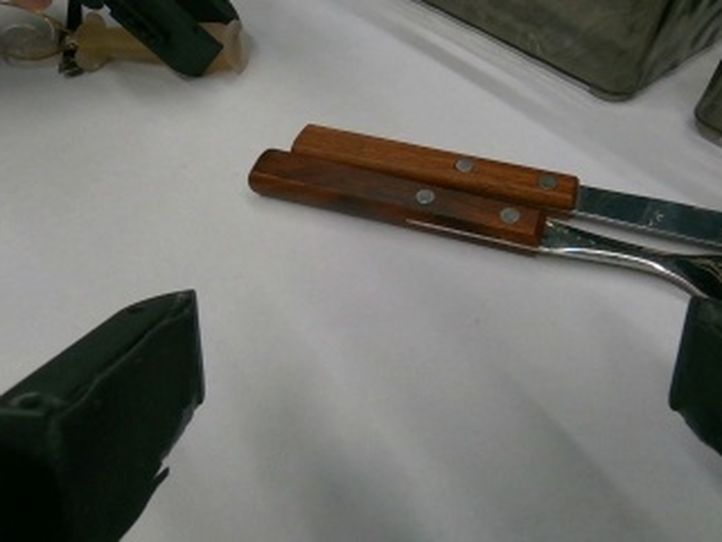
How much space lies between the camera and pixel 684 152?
6.54 inches

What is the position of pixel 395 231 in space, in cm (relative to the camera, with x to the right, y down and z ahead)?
(1.1, -1.3, 15.7)

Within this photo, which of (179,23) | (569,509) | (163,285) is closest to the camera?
(569,509)

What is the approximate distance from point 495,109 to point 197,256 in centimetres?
12.4

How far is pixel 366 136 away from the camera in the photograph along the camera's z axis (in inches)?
6.72

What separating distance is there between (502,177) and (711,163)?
77mm

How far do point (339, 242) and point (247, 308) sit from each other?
0.04 m

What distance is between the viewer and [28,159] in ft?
0.65

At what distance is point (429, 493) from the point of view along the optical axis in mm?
110

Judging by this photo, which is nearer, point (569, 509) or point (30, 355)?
point (569, 509)

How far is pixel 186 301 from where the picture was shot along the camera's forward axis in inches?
3.06

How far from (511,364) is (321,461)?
0.176ft

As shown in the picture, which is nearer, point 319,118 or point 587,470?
point 587,470

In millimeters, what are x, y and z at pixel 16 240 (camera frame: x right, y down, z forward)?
(-117, -10, 171)

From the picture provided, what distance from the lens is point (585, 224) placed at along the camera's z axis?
0.489 ft

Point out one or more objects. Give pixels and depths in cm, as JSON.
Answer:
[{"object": "wooden-handled knife", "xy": [438, 168], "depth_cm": 15.8}]

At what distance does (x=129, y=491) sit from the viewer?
0.214 ft

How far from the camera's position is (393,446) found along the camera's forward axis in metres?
0.12
